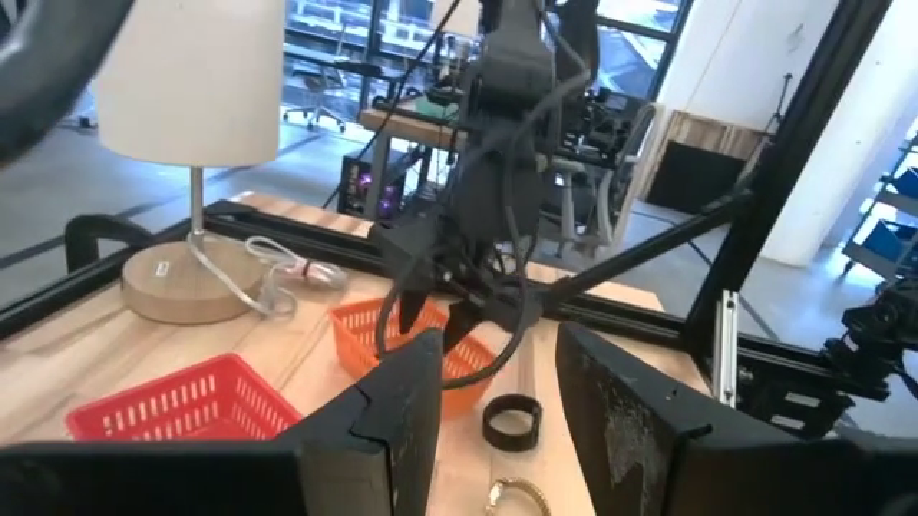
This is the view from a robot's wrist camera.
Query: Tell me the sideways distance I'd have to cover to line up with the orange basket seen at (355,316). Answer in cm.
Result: 12.3 cm to the left or so.
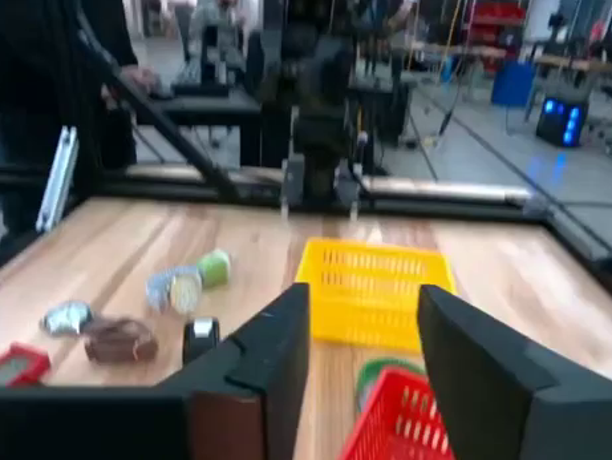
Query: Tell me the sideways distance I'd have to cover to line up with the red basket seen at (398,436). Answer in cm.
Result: 4.5 cm to the right or so.
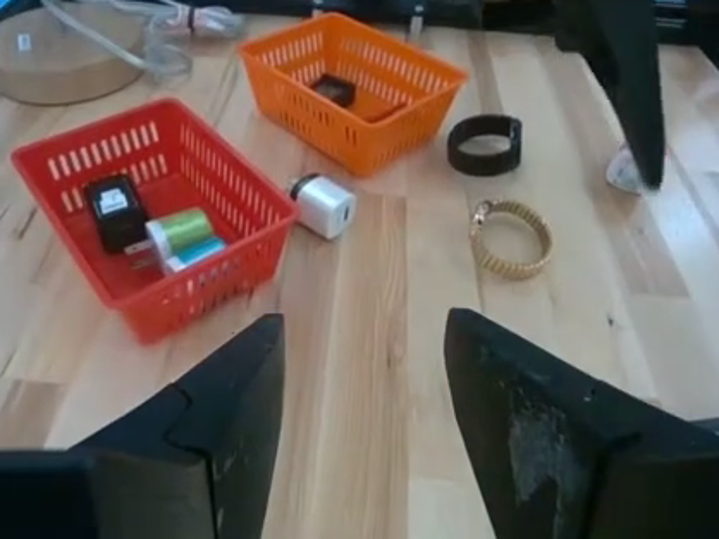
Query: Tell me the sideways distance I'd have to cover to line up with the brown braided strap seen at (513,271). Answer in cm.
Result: 11.0 cm to the right or so.
